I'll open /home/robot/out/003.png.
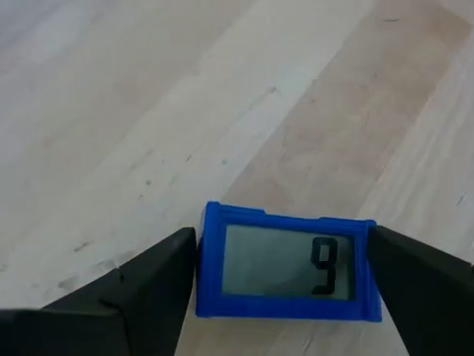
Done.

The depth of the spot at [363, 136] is 13.5 cm.
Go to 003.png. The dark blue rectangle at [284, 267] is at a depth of 10.6 cm.
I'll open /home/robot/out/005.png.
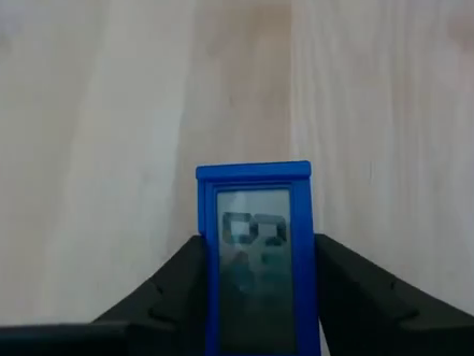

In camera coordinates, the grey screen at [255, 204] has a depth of 10.5 cm.
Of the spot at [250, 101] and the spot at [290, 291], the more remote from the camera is the spot at [250, 101].
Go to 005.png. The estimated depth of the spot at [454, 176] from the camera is 14.7 cm.
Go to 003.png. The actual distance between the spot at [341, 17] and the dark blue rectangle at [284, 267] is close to 12.1 cm.
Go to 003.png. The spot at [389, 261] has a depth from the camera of 8.9 cm.
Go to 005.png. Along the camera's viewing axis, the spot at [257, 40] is 17.1 cm out.
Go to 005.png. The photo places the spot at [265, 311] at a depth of 9.8 cm.
